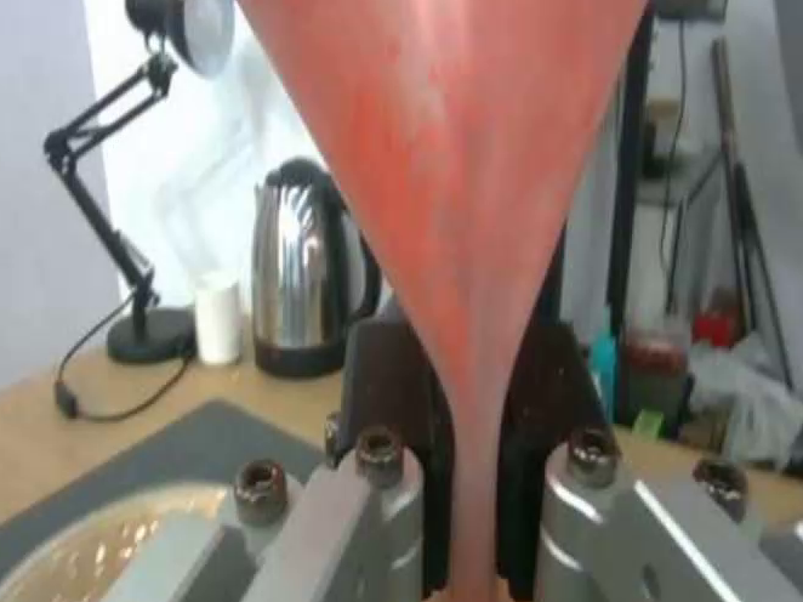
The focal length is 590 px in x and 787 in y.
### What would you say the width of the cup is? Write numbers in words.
seven centimetres

